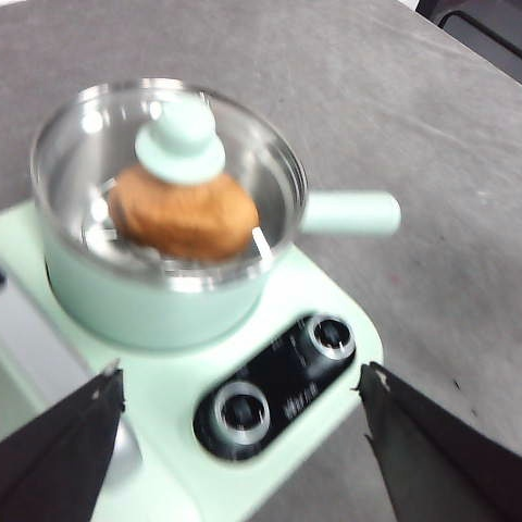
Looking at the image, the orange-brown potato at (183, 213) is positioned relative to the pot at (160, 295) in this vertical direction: up.
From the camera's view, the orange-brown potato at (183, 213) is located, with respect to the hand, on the left.
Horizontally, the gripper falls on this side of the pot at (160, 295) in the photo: right
